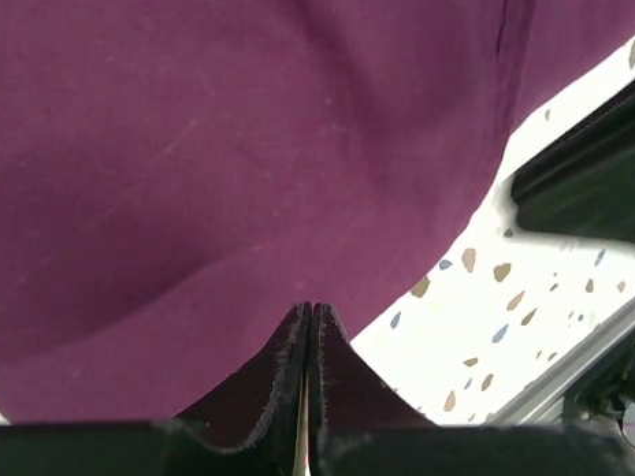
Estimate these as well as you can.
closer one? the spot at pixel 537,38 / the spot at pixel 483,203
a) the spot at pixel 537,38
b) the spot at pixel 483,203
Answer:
a
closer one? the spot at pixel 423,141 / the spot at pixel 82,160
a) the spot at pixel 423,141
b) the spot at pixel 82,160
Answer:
b
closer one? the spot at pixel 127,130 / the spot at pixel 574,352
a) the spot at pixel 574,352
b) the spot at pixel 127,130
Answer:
b
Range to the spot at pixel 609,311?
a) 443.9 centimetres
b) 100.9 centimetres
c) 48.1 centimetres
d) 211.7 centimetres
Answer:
c
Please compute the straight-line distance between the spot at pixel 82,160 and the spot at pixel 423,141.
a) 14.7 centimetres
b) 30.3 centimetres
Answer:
a
